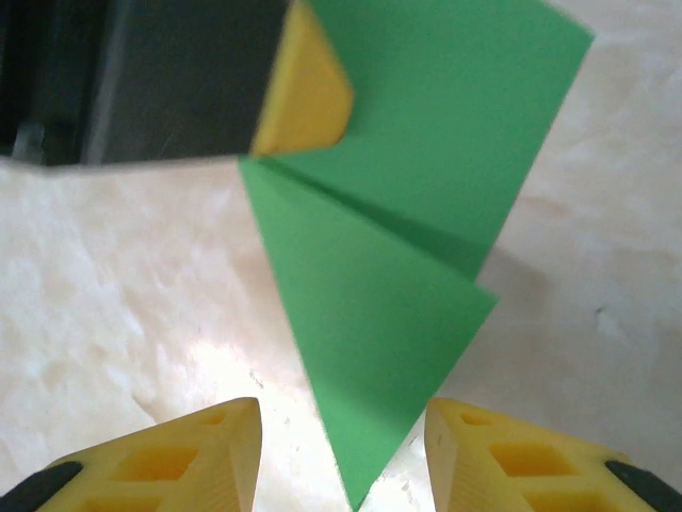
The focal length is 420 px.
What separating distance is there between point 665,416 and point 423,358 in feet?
0.257

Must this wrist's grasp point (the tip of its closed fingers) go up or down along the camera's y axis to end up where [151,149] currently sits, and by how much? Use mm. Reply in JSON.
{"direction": "up", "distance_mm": 59}

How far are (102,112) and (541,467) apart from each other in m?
0.105

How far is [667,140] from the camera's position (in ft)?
0.465

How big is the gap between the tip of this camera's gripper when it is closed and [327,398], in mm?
62

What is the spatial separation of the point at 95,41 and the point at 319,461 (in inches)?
5.96

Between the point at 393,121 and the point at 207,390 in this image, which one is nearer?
the point at 393,121

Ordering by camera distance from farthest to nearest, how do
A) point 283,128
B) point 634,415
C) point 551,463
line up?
point 634,415 → point 283,128 → point 551,463

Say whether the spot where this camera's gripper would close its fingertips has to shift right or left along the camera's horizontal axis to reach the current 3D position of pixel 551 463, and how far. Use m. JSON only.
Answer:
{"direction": "right", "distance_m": 0.034}

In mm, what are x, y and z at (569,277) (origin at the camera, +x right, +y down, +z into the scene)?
(80, 6, 146)

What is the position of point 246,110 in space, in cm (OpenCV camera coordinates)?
(-2.1, -3.3, 9.3)

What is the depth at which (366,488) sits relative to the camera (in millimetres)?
152

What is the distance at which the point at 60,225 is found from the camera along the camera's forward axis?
212mm

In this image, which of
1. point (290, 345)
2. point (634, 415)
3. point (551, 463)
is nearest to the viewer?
point (551, 463)

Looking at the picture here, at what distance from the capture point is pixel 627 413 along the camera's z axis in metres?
0.136

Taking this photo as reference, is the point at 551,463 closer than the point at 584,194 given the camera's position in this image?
Yes

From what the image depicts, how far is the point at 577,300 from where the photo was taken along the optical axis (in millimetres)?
144

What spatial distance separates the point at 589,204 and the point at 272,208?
0.113 m

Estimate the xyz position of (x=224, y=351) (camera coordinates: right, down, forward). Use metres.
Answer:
(-0.050, 0.039, 0.179)

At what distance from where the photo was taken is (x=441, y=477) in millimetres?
81

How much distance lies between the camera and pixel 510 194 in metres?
0.153

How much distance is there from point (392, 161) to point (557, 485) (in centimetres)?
11.1

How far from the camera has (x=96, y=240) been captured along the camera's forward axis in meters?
0.205

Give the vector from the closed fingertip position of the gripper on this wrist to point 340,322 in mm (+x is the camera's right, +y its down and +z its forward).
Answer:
(-1, -13, 59)

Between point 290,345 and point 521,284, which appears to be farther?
point 290,345

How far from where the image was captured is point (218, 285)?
0.183 m

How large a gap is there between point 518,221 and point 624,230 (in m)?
0.035
